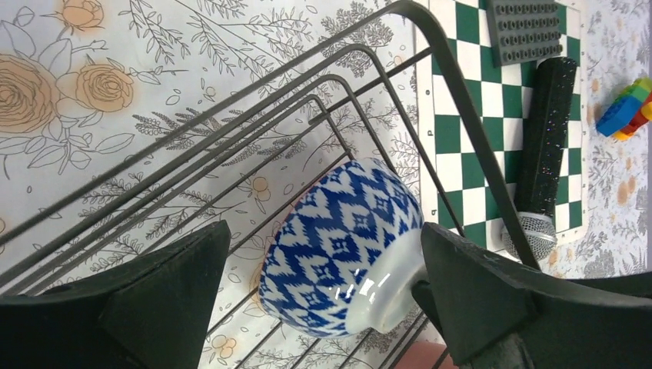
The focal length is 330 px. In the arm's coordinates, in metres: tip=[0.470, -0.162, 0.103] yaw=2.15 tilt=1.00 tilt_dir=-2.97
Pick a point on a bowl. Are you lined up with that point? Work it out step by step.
Bowl: at (338, 246)
Spot straight below the gripper: (309, 226)
Gap right in the picture ≈ 0.011 m
Gap up in the picture ≈ -0.008 m
Picture right, in the arm's axes = (cos(yaw), sin(yaw)) = (cos(2.15), sin(2.15)) = (-0.547, 0.837)
Picture up, in the arm's axes = (-sin(yaw), cos(yaw)) = (-0.837, -0.547)
Move = gap right × picture right + gap up × picture up = 0.011 × (-0.547, 0.837) + (-0.008) × (-0.837, -0.547) = (0.001, 0.014) m
Goal = tip + move = (0.470, -0.162) + (0.001, 0.014) = (0.471, -0.148) m
Distance to move = √(0.001² + 0.014²) = 0.014 m
Lined up (within 0.02 m)? 0.014 < 0.02, so yes
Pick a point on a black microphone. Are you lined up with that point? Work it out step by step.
Black microphone: at (542, 146)
Spot straight below the gripper: (309, 226)
Gap right in the picture ≈ 0.305 m
Gap up in the picture ≈ 0.066 m
Picture right, in the arm's axes = (cos(yaw), sin(yaw)) = (cos(2.15), sin(2.15)) = (-0.547, 0.837)
Picture up, in the arm's axes = (-sin(yaw), cos(yaw)) = (-0.837, -0.547)
Move = gap right × picture right + gap up × picture up = 0.305 × (-0.547, 0.837) + 0.066 × (-0.837, -0.547) = (-0.222, 0.219) m
Goal = tip + move = (0.470, -0.162) + (-0.222, 0.219) = (0.248, 0.057) m
Distance to move = √((-0.222)² + 0.219²) = 0.312 m
Lined up (within 0.02 m)? 0.312 ≥ 0.02, so no
